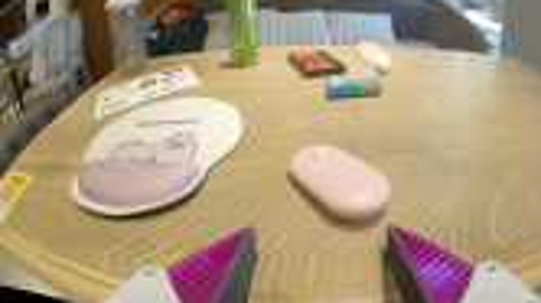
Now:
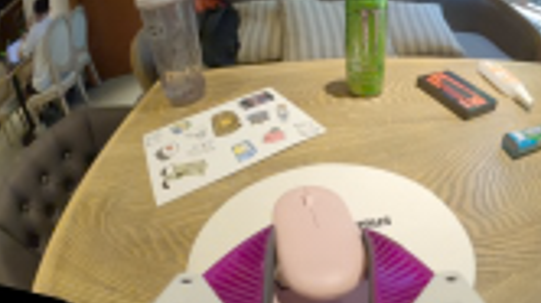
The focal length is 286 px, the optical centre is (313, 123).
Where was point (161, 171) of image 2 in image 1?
[102, 105]
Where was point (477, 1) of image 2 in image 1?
[427, 10]
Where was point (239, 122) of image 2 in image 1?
[155, 82]
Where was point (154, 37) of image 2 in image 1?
[114, 28]
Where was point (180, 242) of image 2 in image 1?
[96, 132]
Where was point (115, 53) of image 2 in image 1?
[107, 59]
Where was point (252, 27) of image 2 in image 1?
[216, 35]
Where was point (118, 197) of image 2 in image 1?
[75, 118]
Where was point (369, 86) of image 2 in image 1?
[243, 59]
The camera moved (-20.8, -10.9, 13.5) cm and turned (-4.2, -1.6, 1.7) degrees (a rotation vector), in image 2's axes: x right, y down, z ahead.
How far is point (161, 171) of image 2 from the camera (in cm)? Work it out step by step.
Same point in image 1: (102, 105)
Lens distortion: too large to triangulate
Estimated depth ≈ 30.2 cm
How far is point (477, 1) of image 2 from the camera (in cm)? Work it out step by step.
Same point in image 1: (427, 10)
Lens distortion: too large to triangulate
Estimated depth ≈ 126.0 cm
